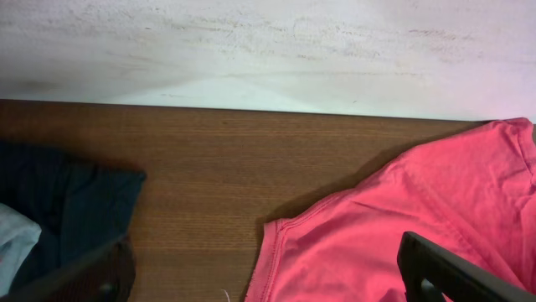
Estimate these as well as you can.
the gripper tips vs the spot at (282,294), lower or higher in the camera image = Higher
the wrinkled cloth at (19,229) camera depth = 196 mm
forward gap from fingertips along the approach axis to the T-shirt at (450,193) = 191 mm
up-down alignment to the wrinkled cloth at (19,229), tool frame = 65 mm down
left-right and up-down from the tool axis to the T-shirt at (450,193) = 213 mm right; 110 mm down
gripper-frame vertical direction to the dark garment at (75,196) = Down
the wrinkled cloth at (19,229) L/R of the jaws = Left
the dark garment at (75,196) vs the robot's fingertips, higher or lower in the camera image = Higher
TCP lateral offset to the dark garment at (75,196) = 156 mm left
